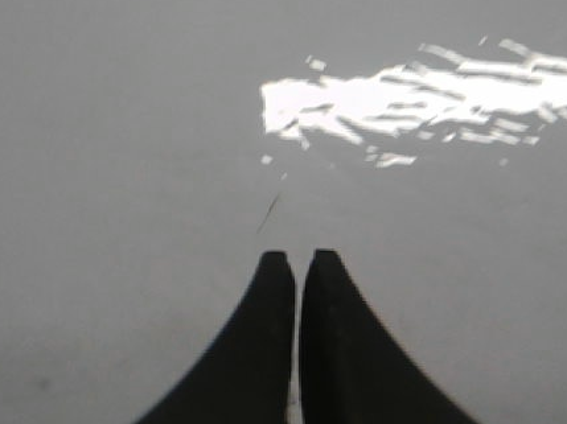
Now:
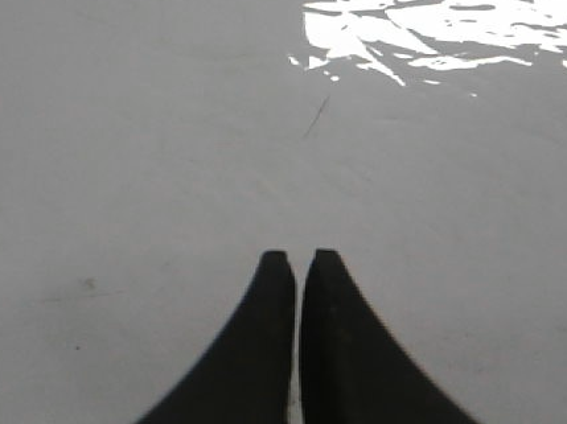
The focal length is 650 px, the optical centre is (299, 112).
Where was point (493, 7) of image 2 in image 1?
[432, 105]
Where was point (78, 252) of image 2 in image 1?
[31, 357]
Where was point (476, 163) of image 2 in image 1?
[421, 254]
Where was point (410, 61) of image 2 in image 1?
[357, 158]
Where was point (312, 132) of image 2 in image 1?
[265, 228]
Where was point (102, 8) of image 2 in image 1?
[62, 110]
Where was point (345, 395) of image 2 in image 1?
on the gripper
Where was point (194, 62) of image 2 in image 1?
[152, 161]
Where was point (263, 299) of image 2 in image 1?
on the gripper
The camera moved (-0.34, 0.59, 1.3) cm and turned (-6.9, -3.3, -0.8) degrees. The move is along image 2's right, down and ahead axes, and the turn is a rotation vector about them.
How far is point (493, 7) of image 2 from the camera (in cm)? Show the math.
Match in image 1: (432, 105)
Lens distortion: small
Without the rotation = (432, 105) rotated by (6.9, 3.3, 0.8) degrees = (474, 28)
Shift in y = 28 - 7 = 21 px
Pixels from centre = 28 - 112 = -84 px
Depth = (focal length * move down - pixels from centre * move ahead) / shift = (650 * 0.59 - (-84) * 1.3) / 21 = (383.5 - (-109.2)) / 21 = 492.7 / 21 = 23.5 cm
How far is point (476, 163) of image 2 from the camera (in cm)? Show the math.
Match in image 1: (421, 254)
Lens distortion: small
Without the rotation = (421, 254) rotated by (6.9, 3.3, 0.8) degrees = (456, 177)
Shift in x = 456 - 476 = -20 px
Pixels from centre = 456 - 299 = 157 px
Depth = (focal length * move right - pixels from centre * move ahead) / shift = (650 * (-0.34) - 157 * 1.3) / (-20) = (-221 - 204.1) / (-20) = -425.1 / (-20) = 21.3 cm
